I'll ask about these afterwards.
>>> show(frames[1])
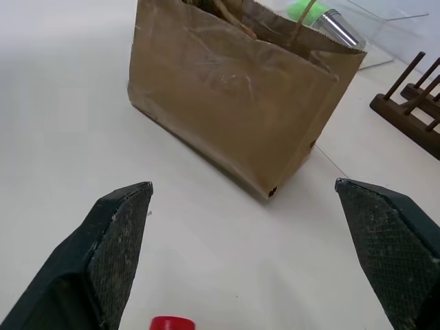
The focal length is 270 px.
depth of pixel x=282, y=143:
8.5 in
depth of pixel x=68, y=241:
2.5 in
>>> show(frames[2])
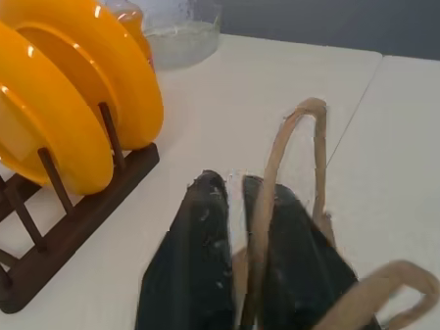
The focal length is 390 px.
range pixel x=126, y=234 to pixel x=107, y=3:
10.3 in
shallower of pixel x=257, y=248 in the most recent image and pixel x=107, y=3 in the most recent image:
Pixel x=257, y=248 in the most recent image
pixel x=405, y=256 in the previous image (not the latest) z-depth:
2.6 in
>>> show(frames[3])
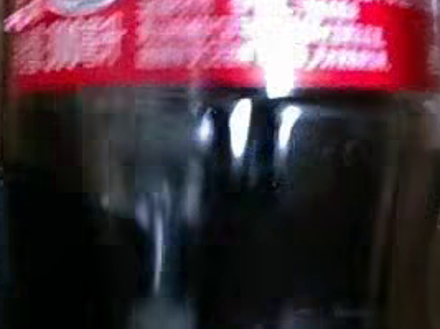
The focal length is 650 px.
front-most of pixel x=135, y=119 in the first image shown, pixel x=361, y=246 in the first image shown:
Pixel x=361, y=246 in the first image shown
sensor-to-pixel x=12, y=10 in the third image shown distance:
3.6 in
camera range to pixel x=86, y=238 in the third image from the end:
2.4 in
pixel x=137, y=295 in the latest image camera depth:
3.0 in
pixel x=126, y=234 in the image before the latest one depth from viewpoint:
13.2 in
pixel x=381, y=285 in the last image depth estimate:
3.5 in
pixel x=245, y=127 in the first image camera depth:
8.9 in
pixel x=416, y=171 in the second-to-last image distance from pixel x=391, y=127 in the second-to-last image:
2.8 in
